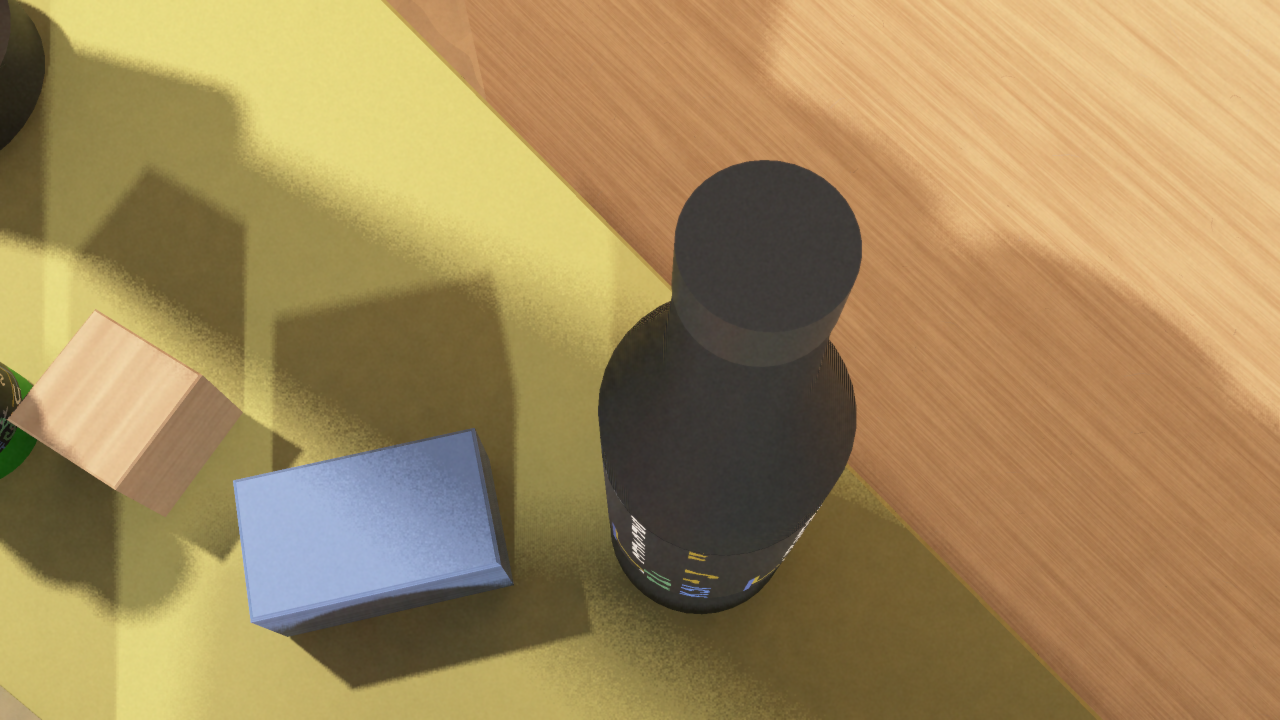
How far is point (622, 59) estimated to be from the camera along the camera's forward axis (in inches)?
28.33

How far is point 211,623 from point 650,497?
0.665ft

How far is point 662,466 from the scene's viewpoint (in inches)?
10.24

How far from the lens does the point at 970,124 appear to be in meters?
0.486

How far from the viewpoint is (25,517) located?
41.4 centimetres

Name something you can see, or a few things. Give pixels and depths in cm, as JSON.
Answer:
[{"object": "block", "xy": [371, 534], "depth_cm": 36.9}]

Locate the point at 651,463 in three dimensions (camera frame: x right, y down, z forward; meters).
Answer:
(0.002, 0.022, 0.263)

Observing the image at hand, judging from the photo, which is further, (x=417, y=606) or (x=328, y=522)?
(x=417, y=606)

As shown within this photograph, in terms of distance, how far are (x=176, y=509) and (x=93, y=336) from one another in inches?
2.60

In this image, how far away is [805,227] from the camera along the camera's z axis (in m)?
0.195

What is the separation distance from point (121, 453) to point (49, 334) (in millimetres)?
86

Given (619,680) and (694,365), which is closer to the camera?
(694,365)

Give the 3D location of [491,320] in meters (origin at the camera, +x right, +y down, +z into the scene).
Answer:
(-0.053, -0.014, 0.437)

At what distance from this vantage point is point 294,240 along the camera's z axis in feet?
1.466

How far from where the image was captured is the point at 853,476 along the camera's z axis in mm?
419

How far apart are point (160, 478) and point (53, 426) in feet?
0.118

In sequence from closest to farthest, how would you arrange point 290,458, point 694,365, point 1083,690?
point 694,365
point 290,458
point 1083,690

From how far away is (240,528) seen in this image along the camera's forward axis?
0.370 meters
